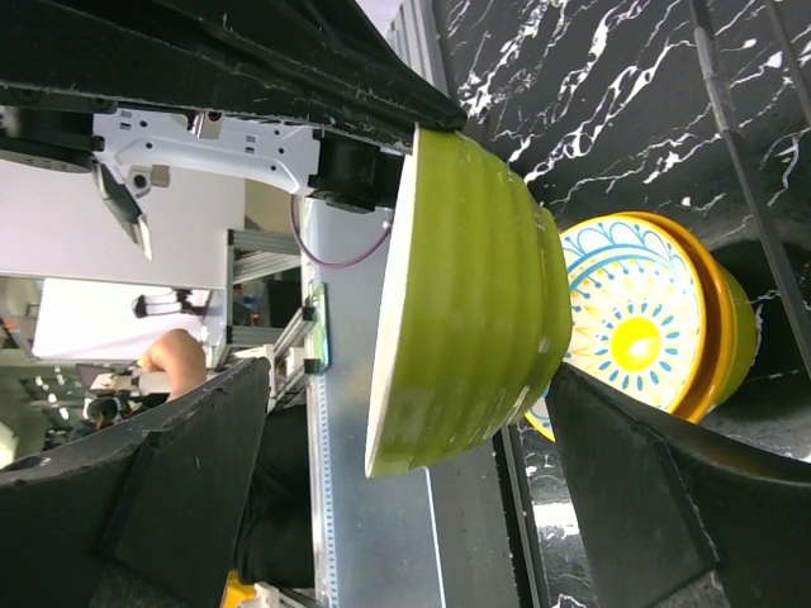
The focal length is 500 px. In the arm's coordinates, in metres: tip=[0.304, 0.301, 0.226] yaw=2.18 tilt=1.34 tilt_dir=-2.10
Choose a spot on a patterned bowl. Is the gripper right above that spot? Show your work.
Patterned bowl: pixel (635, 285)
Spot straight below the gripper: (689, 384)
Gap right in the image ≈ -0.046 m
Gap up in the image ≈ 0.060 m
Image right, in the arm's axes = (cos(yaw), sin(yaw)) = (cos(2.18), sin(2.18)) = (-0.572, 0.820)
Image up, in the arm's axes = (-sin(yaw), cos(yaw)) = (-0.820, -0.572)
Move = gap right · image right + gap up · image up = -0.046 · (-0.572, 0.820) + 0.060 · (-0.820, -0.572) = (-0.023, -0.072) m
New position = tip + move = (0.304, 0.301) + (-0.023, -0.072) = (0.281, 0.229) m
Length of the move = √((-0.023)² + (-0.072)²) = 0.076 m
Lined up (within 0.02 m)? 0.076 ≥ 0.02, so no
